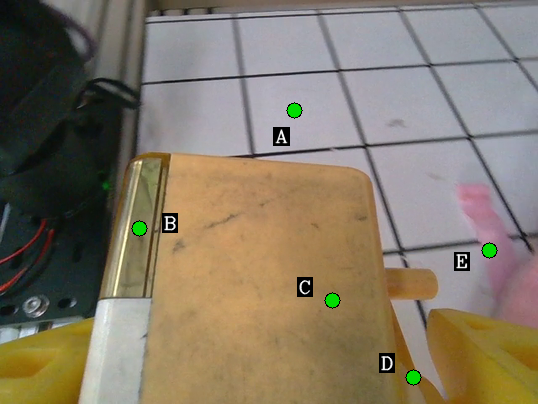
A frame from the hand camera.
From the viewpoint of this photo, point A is twelve inches away.
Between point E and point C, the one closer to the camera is point C.
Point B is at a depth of three inches.
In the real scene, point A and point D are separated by eleven inches, point to point.
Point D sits three inches from the camera.
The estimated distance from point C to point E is nine inches.
